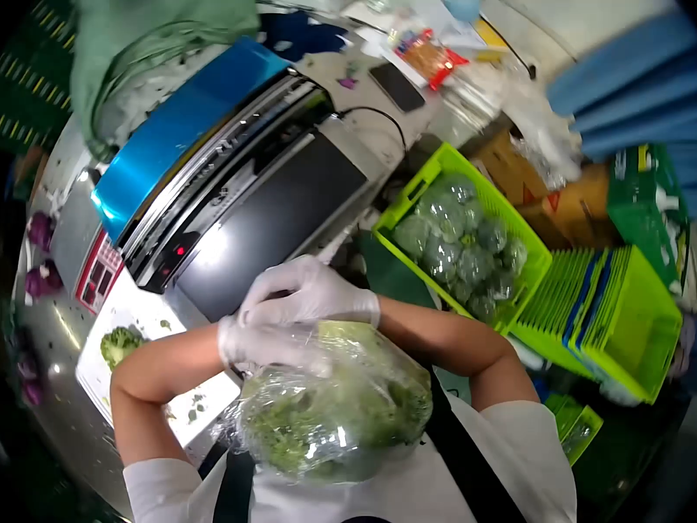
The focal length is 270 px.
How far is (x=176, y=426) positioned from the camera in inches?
19.58

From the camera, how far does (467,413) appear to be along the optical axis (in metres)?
0.204

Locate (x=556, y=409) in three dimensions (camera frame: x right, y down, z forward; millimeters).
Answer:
(1083, 778, 919)

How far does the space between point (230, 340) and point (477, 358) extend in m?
0.268

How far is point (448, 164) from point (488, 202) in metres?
0.206

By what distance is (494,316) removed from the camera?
0.827m

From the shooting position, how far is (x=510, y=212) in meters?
0.848

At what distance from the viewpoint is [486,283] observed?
82.9 cm

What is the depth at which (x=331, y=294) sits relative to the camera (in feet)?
0.784

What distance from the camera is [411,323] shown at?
267 millimetres

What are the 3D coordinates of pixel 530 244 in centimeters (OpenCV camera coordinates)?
(67.4, -6.3, 82.8)

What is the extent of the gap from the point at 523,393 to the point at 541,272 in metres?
0.780

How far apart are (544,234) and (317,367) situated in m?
1.317

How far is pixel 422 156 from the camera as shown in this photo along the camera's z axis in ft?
4.051

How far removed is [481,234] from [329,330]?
0.855m

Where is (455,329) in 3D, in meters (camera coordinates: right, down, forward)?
(0.120, 0.076, 0.277)

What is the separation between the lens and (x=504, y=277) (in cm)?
82.8
